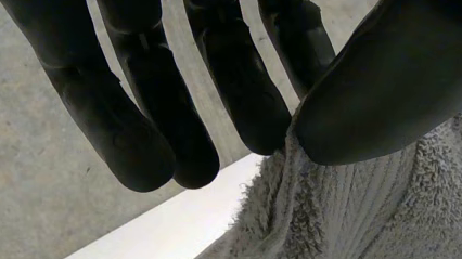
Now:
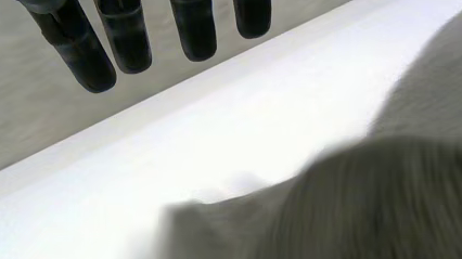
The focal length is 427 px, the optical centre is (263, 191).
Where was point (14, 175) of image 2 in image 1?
[164, 220]
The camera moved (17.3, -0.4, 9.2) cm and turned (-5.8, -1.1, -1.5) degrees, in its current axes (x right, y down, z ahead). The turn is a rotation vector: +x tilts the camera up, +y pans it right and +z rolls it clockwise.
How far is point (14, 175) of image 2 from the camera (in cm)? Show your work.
Match in image 1: (164, 220)
Lens distortion: small
Corrected for the turn = (164, 220) rotated by (5.8, 1.1, 1.5) degrees = (173, 174)
Disparity in x = 173 - 14 = 159 px
Pixels from centre = 173 - 263 = -90 px
Depth = (focal length * move right - pixels from centre * move ahead) / disparity = (427 * 17.3 - (-90) * 9.2) / 159 = (7387.1 - (-828)) / 159 = 8215.1 / 159 = 51.7 cm
